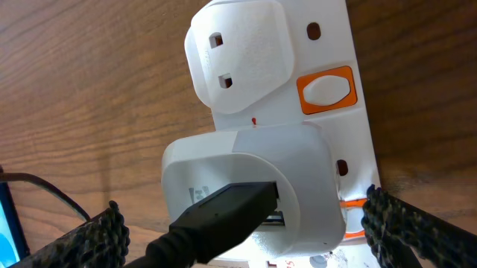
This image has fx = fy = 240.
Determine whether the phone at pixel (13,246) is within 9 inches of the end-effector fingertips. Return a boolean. false
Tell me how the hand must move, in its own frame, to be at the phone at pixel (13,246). left: 10.2 inches, down: 6.5 inches, forward: 4.9 inches
